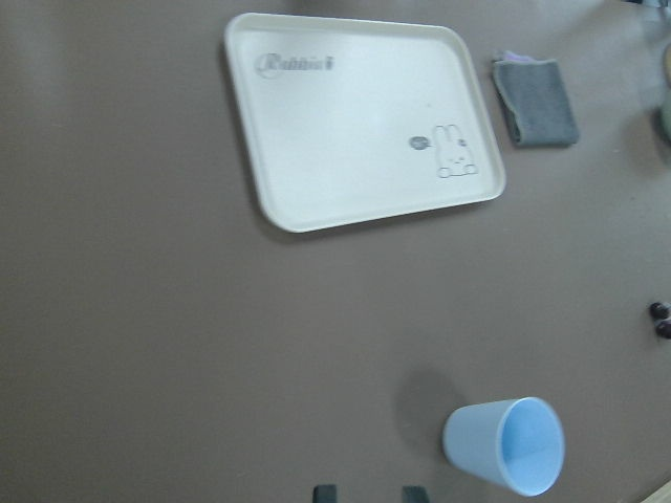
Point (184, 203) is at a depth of 40.5 cm.
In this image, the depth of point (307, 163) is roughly 46.7 cm.
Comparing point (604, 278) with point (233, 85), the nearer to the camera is point (233, 85).
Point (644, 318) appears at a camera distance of 65.3 cm.
